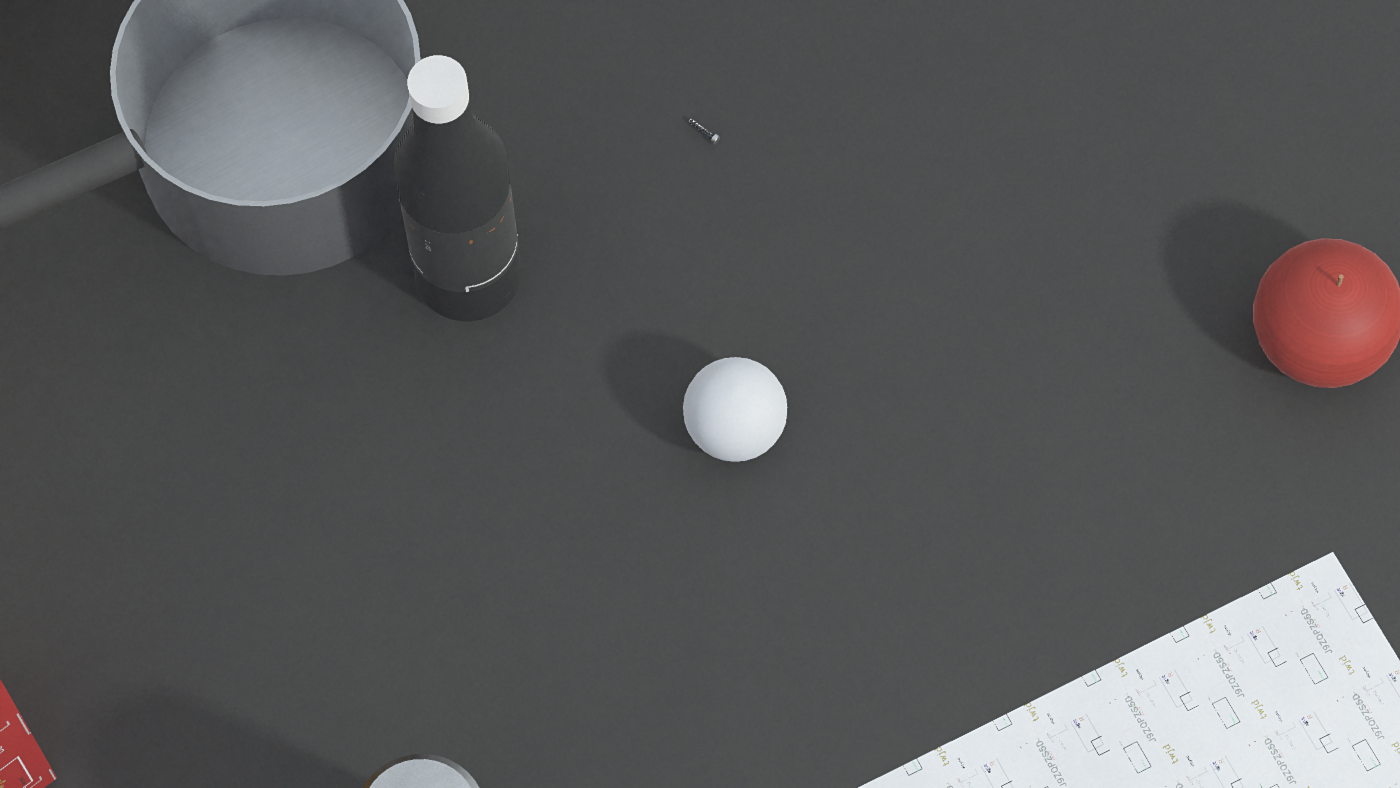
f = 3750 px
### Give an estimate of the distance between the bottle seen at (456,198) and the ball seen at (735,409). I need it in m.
Roughly 0.19 metres.

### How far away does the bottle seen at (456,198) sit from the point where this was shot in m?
I'd estimate 1.96 metres.

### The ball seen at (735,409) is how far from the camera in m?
Roughly 2.01 metres.

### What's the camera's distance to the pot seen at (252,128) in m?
Roughly 2.14 metres from the viewpoint.

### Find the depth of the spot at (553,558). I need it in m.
The depth is 2.04 metres.

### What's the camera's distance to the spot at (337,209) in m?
Looks like 2.05 metres.

